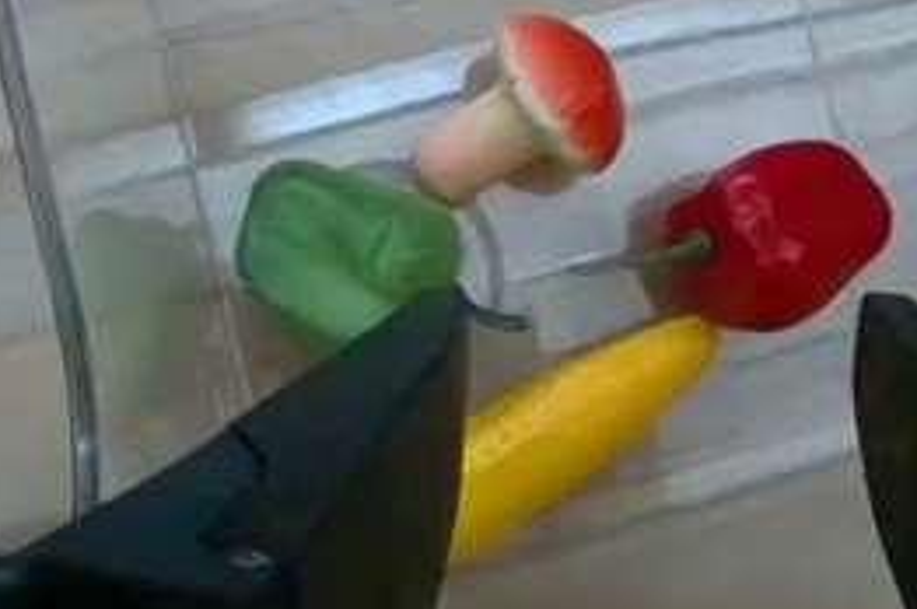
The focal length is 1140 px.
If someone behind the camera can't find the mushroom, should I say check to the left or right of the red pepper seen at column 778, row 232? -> left
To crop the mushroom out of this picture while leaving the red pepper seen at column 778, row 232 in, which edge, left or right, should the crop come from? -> left
